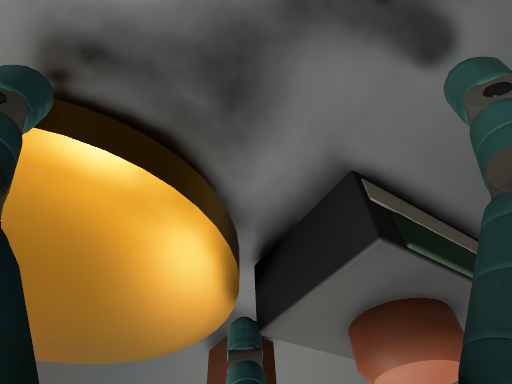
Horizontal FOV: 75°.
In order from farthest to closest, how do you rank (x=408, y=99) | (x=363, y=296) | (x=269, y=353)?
1. (x=269, y=353)
2. (x=363, y=296)
3. (x=408, y=99)

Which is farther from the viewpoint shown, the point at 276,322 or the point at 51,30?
the point at 276,322

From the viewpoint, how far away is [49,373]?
0.377 m

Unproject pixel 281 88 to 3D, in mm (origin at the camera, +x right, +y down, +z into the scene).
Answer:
(13, -51, 165)

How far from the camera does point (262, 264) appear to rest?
9.73 inches

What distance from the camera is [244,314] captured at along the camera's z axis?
0.308 metres

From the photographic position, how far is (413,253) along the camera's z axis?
16.9cm

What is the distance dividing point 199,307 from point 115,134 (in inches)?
5.12

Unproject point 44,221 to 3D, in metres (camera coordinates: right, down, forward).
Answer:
(-0.105, 0.015, 0.168)

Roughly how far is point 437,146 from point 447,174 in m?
0.025

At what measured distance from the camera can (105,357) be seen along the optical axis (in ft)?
0.899

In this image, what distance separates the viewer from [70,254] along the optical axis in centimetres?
18.4

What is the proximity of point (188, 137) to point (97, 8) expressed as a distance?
0.069m

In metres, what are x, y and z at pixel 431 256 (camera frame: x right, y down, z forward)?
(0.091, 0.034, 0.175)

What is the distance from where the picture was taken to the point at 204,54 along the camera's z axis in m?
0.153

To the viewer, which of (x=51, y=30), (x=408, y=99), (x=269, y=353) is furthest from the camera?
(x=269, y=353)

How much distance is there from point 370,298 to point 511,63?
140mm

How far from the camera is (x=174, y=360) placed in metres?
0.368

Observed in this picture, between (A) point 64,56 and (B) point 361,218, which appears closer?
(A) point 64,56

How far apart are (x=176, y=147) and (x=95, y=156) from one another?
0.047 m

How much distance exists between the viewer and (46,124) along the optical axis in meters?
0.142

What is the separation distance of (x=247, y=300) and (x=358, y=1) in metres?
0.237

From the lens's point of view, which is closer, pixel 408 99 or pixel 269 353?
pixel 408 99
